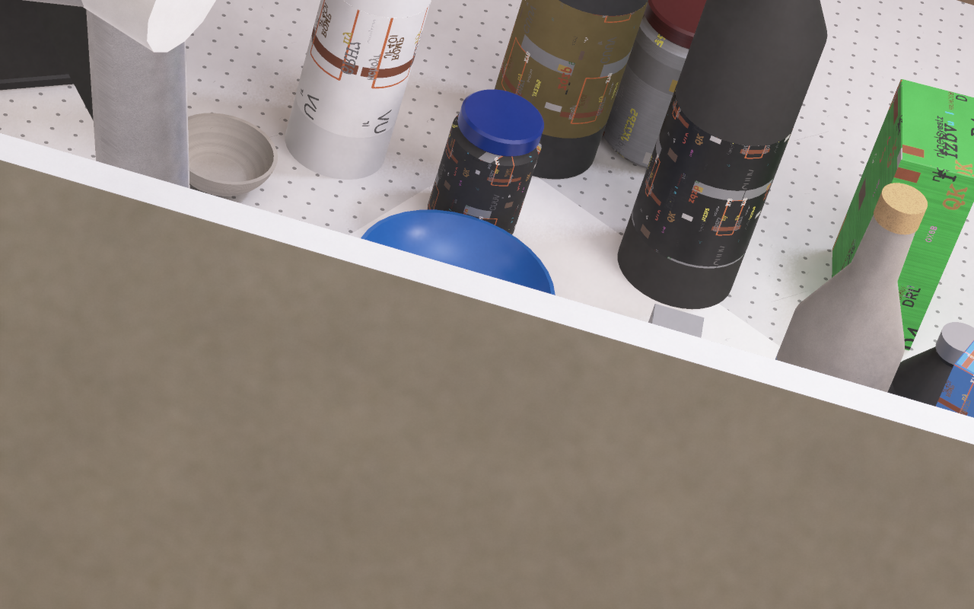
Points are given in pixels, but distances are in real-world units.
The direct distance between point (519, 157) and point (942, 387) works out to 0.36 meters.
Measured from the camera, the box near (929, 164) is 2.50 meters away.
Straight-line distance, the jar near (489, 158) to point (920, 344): 0.36 meters.
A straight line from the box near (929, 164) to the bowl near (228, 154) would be 0.50 meters long.
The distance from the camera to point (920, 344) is 2.62 meters.
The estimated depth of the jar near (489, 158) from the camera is 2.52 meters.
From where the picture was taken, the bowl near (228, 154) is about 2.58 meters away.
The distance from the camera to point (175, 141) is 2.15 meters.
